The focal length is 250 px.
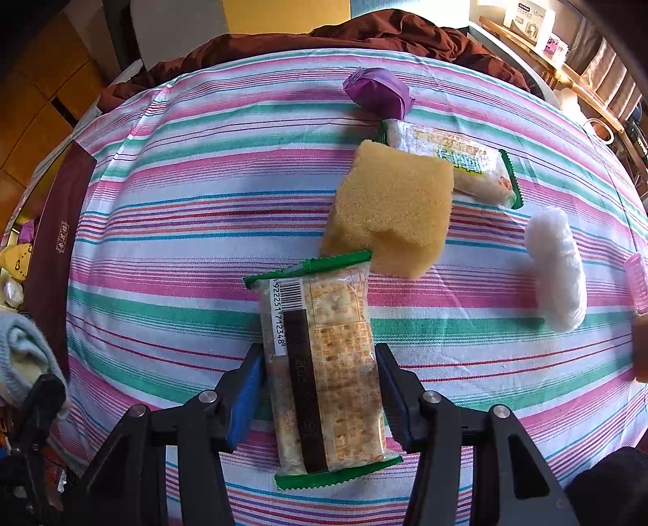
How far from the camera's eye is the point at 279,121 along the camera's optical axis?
0.17m

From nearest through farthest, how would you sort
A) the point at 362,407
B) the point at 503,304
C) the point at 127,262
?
the point at 362,407 → the point at 503,304 → the point at 127,262

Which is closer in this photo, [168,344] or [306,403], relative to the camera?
[306,403]

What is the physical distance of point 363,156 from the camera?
4.42 inches

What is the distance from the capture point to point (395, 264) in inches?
4.52

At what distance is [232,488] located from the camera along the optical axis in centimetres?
9.9

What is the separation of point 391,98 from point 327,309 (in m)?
0.16

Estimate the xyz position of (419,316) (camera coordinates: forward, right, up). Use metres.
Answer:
(0.124, 0.054, -0.018)

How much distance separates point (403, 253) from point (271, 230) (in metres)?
0.08

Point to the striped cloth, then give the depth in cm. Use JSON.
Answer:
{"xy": [202, 226], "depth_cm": 14.8}

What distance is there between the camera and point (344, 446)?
0.293ft

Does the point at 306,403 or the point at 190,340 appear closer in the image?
the point at 306,403

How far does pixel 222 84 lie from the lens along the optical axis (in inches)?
7.87

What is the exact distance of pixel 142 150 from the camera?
187 mm

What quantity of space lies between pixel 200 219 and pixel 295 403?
12.8 cm

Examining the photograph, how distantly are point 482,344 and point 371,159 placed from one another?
117 millimetres

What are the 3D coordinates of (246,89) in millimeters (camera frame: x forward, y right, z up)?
(193, -74, 201)

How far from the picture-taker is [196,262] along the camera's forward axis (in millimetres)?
141
